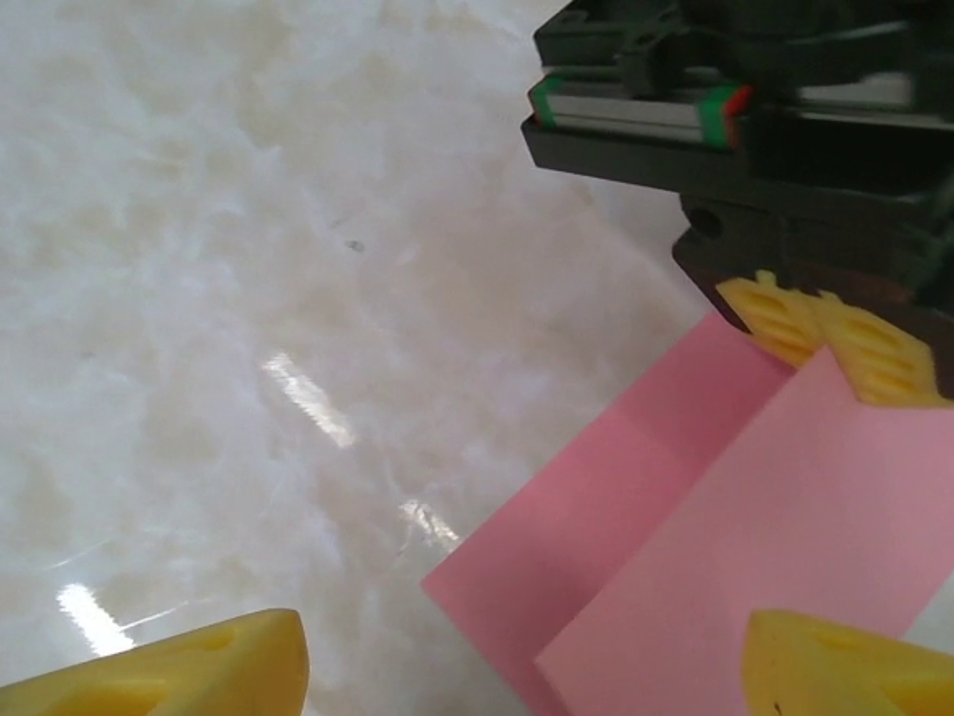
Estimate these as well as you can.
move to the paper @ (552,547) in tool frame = 0.8 cm right, 3.8 cm down, 6.8 cm forward
